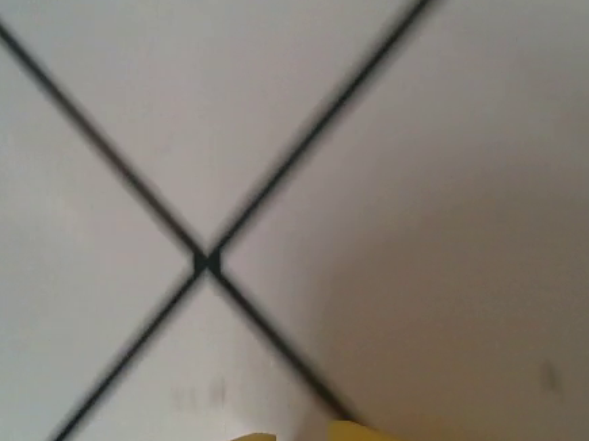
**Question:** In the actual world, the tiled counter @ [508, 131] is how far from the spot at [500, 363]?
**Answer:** I get 4 centimeters.

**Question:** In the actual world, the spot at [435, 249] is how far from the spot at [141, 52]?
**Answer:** I get 7 centimeters.

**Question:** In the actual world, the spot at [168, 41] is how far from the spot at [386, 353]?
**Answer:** I get 8 centimeters.

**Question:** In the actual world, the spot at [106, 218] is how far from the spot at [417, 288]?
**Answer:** I get 7 centimeters.

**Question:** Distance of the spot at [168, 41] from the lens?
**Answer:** Roughly 11 centimeters from the viewpoint.

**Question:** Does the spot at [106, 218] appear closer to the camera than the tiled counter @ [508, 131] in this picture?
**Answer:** Nope

